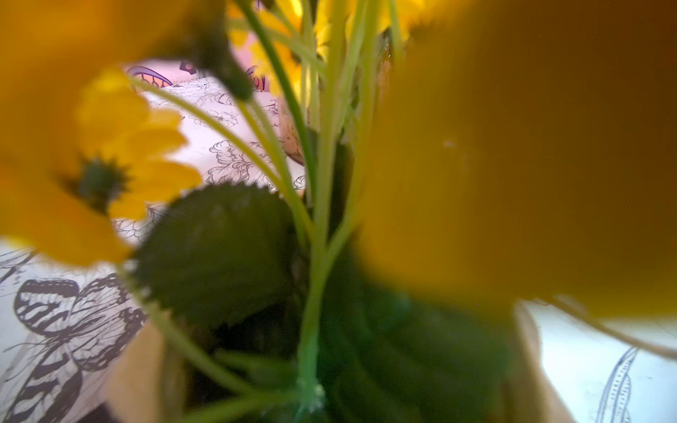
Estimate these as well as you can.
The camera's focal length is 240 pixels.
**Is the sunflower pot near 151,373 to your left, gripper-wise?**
yes

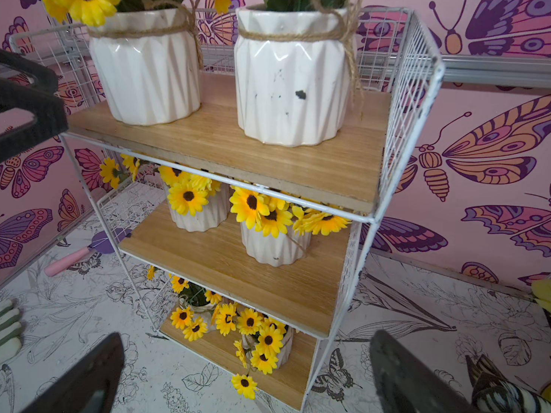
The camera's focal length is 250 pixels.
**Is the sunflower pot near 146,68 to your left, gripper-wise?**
yes

